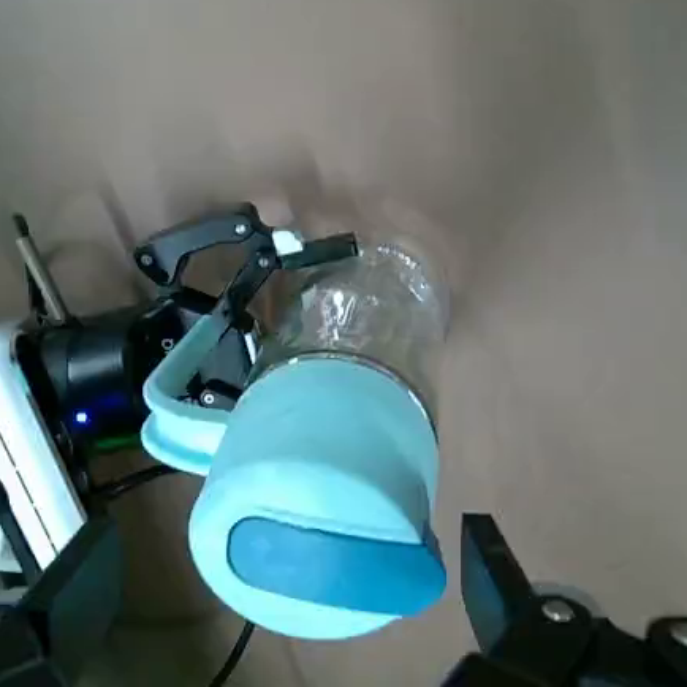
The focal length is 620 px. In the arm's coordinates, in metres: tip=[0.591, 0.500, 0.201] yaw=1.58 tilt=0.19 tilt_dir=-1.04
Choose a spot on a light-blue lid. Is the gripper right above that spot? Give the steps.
Light-blue lid: pixel (318, 472)
Spot straight below the gripper: (294, 524)
Offset right in the image ~ 0.008 m
Offset up in the image ~ 0.021 m
Image right, in the arm's axes = (cos(yaw), sin(yaw)) = (cos(1.58), sin(1.58)) = (-0.009, 1.000)
Image up, in the arm's axes = (-sin(yaw), cos(yaw)) = (-1.000, -0.009)
Move = offset right * image right + offset up * image up = 0.008 * (-0.009, 1.000) + 0.021 * (-1.000, -0.009) = (-0.021, 0.008) m
New position = tip + move = (0.591, 0.500) + (-0.021, 0.008) = (0.570, 0.508) m
Distance to move = sqrt((-0.021)**2 + 0.008**2) = 0.022 m
Lined up (within 0.02 m)? 0.022 >= 0.02, so no
